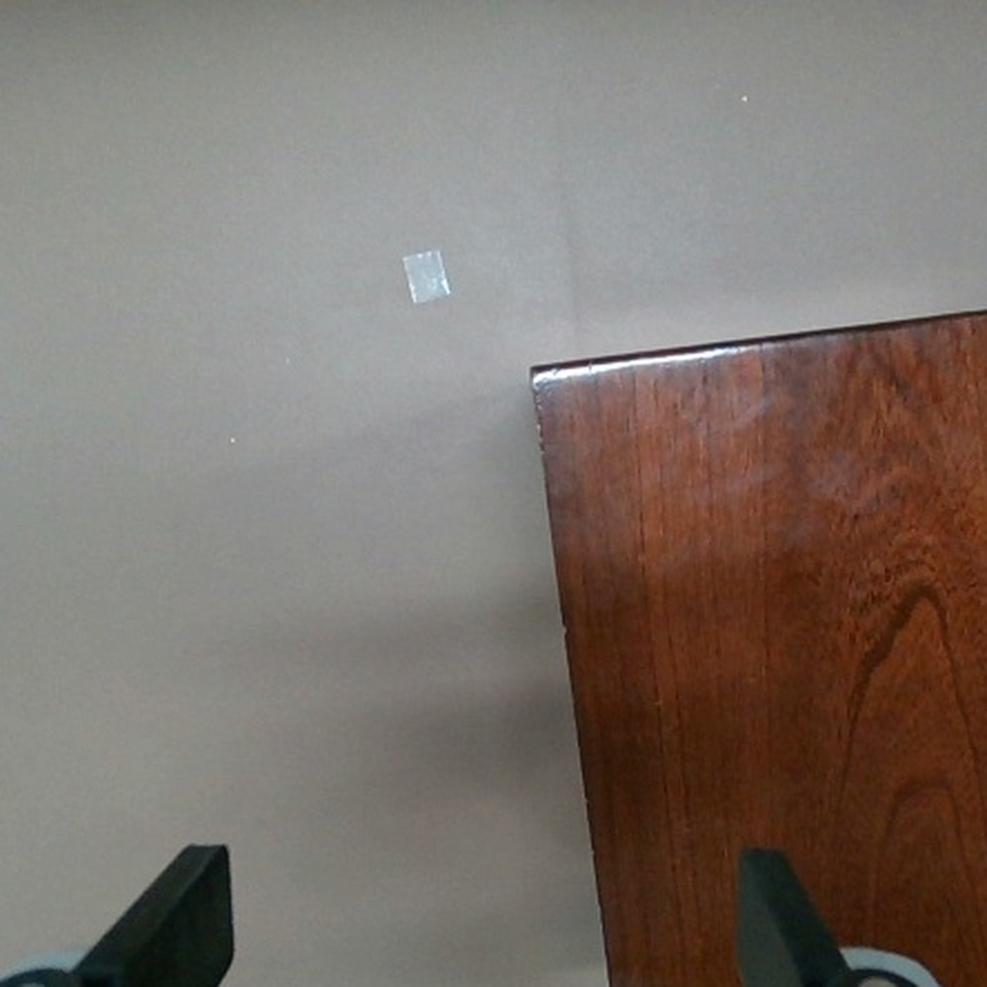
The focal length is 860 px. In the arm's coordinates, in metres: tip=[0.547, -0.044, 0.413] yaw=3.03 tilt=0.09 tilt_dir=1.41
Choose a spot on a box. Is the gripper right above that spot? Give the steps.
Box: pixel (865, 668)
Going straight down, the gripper lands at: (527, 525)
Gap right in the picture ≈ 0.153 m
Gap up in the picture ≈ -0.034 m
Picture right, in the arm's axes = (cos(yaw), sin(yaw)) = (cos(3.03), sin(3.03)) = (-0.994, 0.111)
Picture up, in the arm's axes = (-sin(yaw), cos(yaw)) = (-0.111, -0.994)
Move = gap right × picture right + gap up × picture up = 0.153 × (-0.994, 0.111) + (-0.034) × (-0.111, -0.994) = (-0.148, 0.051) m
New position = tip + move = (0.547, -0.044) + (-0.148, 0.051) = (0.399, 0.007) m
Distance to move = √((-0.148)² + 0.051²) = 0.157 m
Lined up (within 0.02 m)? 0.157 ≥ 0.02, so no
